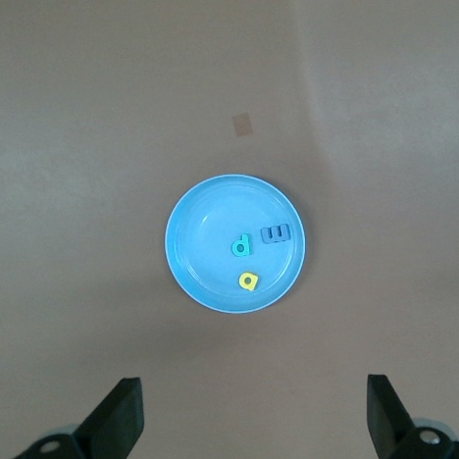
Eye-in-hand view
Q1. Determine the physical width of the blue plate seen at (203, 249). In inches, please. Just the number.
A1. 7.7

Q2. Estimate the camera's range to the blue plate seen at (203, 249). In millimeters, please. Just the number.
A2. 555

